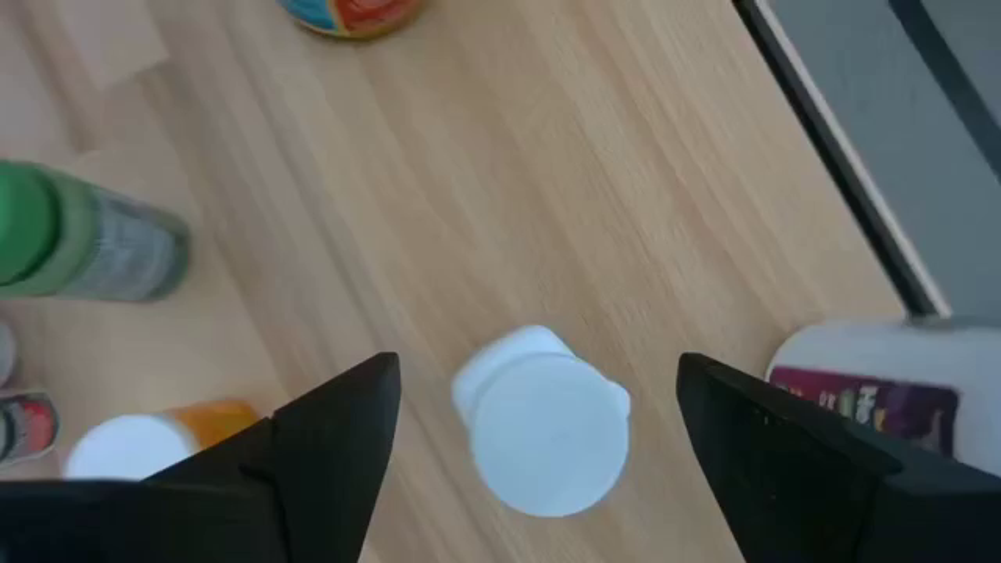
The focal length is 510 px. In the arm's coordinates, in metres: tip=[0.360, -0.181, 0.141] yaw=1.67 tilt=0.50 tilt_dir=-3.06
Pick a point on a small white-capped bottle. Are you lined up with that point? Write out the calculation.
Small white-capped bottle: at (545, 423)
Spot straight below the gripper: (541, 369)
Offset right in the image ~ 0.001 m
Offset up in the image ~ -0.012 m
Image right, in the arm's axes = (cos(yaw), sin(yaw)) = (cos(1.67), sin(1.67)) = (-0.099, 0.995)
Image up, in the arm's axes = (-sin(yaw), cos(yaw)) = (-0.995, -0.099)
Move = offset right * image right + offset up * image up = 0.001 * (-0.099, 0.995) + (-0.012) * (-0.995, -0.099) = (0.012, 0.002) m
Target = tip + move = (0.360, -0.181) + (0.012, 0.002) = (0.372, -0.179) m
Distance to move = sqrt(0.012**2 + 0.002**2) = 0.012 m
Lined up (within 0.02 m)? 0.012 < 0.02, so yes
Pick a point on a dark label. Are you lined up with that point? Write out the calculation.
Dark label: at (876, 390)
Spot straight below the gripper: (541, 369)
Offset right in the image ~ 0.100 m
Offset up in the image ~ -0.006 m
Image right, in the arm's axes = (cos(yaw), sin(yaw)) = (cos(1.67), sin(1.67)) = (-0.099, 0.995)
Image up, in the arm's axes = (-sin(yaw), cos(yaw)) = (-0.995, -0.099)
Move = offset right * image right + offset up * image up = 0.100 * (-0.099, 0.995) + (-0.006) * (-0.995, -0.099) = (-0.004, 0.100) m
Target = tip + move = (0.360, -0.181) + (-0.004, 0.100) = (0.356, -0.081) m
Distance to move = sqrt((-0.004)**2 + 0.100**2) = 0.100 m
Lined up (within 0.02 m)? 0.100 >= 0.02, so no
